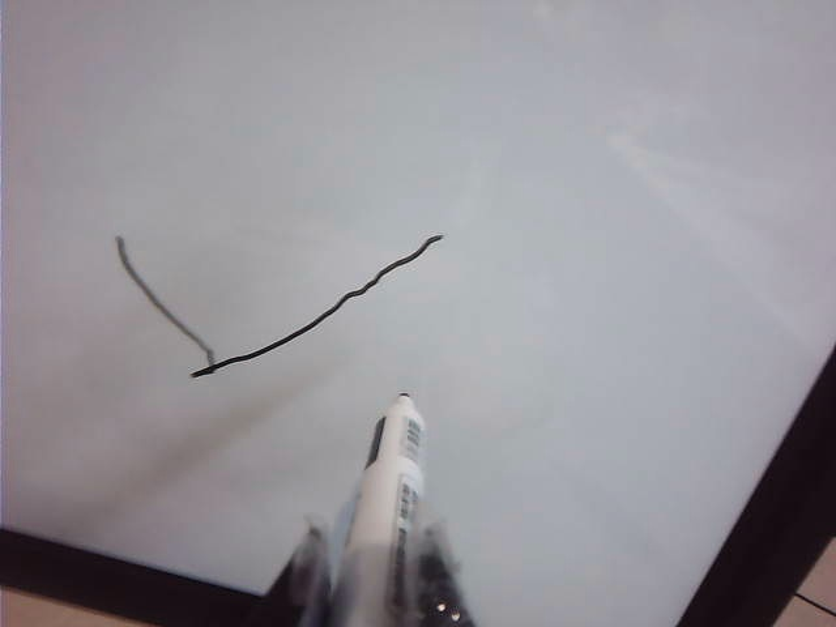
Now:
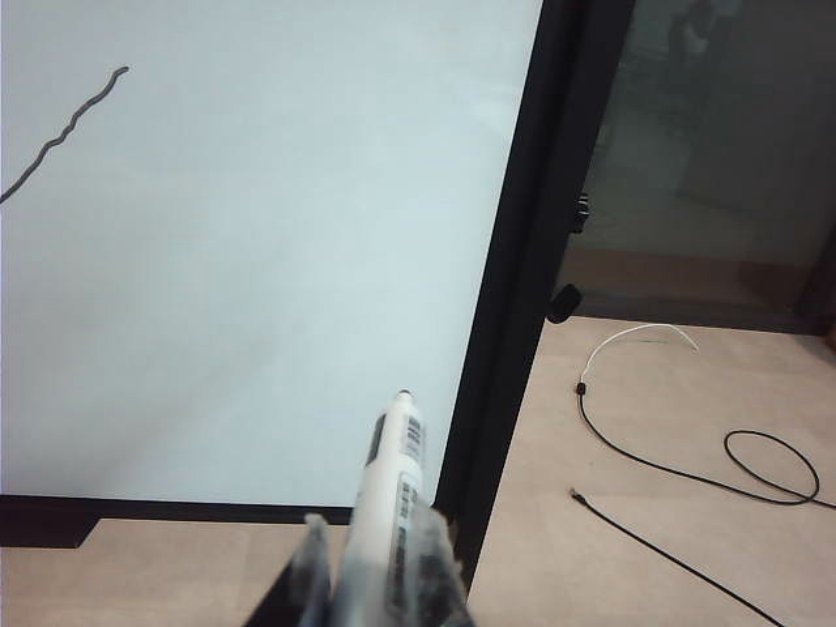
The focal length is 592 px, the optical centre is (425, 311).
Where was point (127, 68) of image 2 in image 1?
[441, 236]
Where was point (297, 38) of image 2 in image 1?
[619, 224]
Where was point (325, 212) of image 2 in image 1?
[603, 387]
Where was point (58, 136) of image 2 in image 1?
[359, 288]
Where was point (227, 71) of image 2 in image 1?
[538, 248]
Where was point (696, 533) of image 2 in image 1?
out of view
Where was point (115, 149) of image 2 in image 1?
[409, 306]
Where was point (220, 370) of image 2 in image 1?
[453, 517]
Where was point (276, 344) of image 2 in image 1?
[516, 503]
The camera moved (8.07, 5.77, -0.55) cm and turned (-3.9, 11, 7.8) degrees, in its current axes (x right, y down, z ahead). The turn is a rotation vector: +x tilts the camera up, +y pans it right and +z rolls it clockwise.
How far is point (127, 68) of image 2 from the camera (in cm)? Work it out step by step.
Match in image 1: (441, 236)
Lens distortion: small
Corrected for the turn = (441, 236) rotated by (3.9, -11, -7.8) degrees = (313, 200)
Parallax in x = 313 - 127 = 186 px
Pixels from centre = 313 - 425 = -112 px
Depth = (focal length · move right - pixels from centre · move ahead) / parallax = (592 · 8.07 - (-112) · (-0.55)) / 186 = (4777.44 - 61.6) / 186 = 4715.84 / 186 = 25.4 cm
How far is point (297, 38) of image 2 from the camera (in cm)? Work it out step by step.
Match in image 1: (619, 224)
Lens distortion: small
Corrected for the turn = (619, 224) rotated by (3.9, -11, -7.8) degrees = (486, 169)
Parallax in x = 486 - 297 = 189 px
Pixels from centre = 486 - 425 = 61 px
Depth = (focal length · move right - pixels from centre · move ahead) / parallax = (592 · 8.07 - 61 · (-0.55)) / 189 = (4777.44 - (-33.55)) / 189 = 4810.99 / 189 = 25.5 cm
